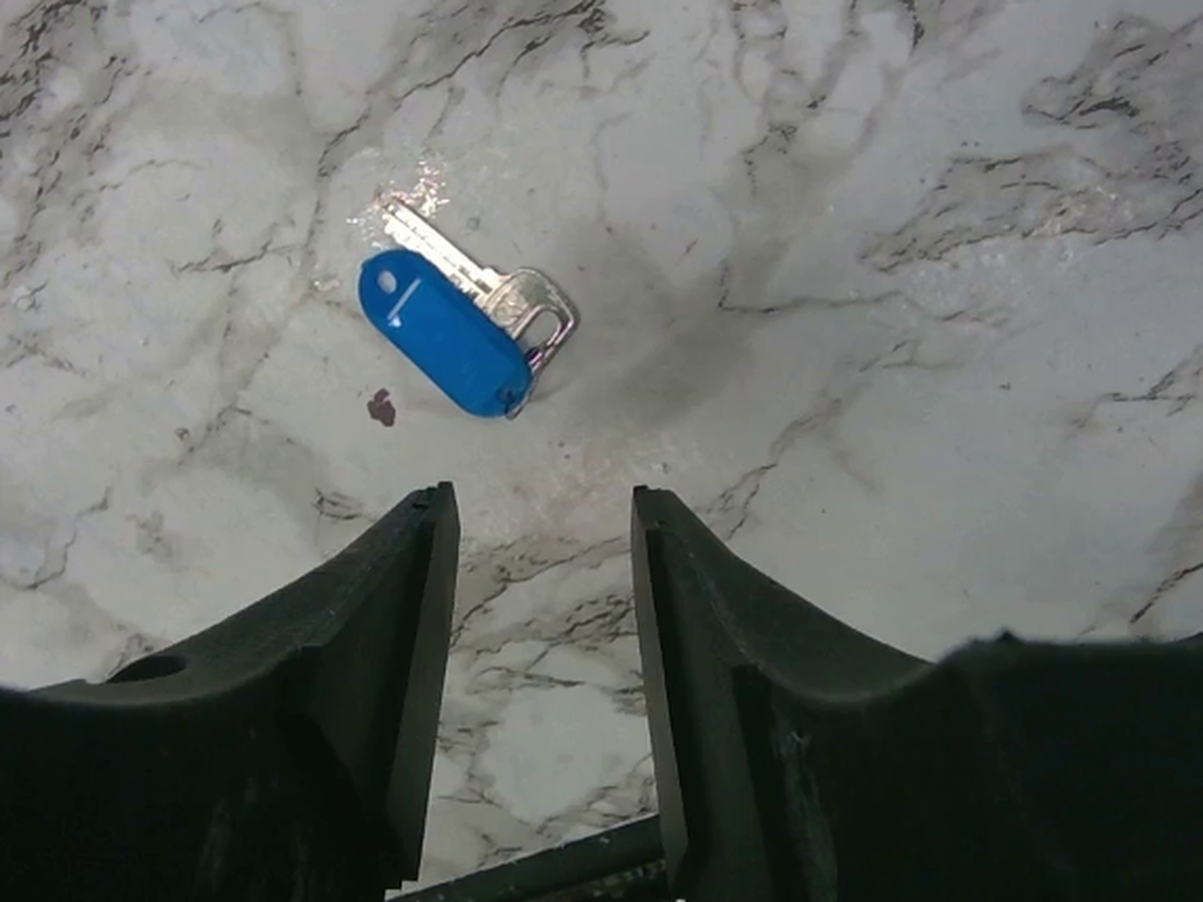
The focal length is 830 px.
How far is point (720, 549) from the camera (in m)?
0.112
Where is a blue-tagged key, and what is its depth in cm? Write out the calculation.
Location: (457, 316)
Endpoints: (362, 271), (546, 363)
Apparent span = √((546 - 362)² + (363 - 271)²) = 206 px
Real span ≈ 5.0 cm
Distance from the camera = focal length × real span / apparent span = 830 × 5.0 / 206 = 20.1 cm
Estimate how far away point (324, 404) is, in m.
0.215
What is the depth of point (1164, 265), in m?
0.166
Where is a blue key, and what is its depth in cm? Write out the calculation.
Location: (415, 305)
Endpoints: (367, 261), (518, 404)
Apparent span = √((518 - 367)² + (404 - 261)²) = 208 px
Real span ≈ 5.0 cm
Distance from the camera = focal length × real span / apparent span = 830 × 5.0 / 208 = 20.0 cm
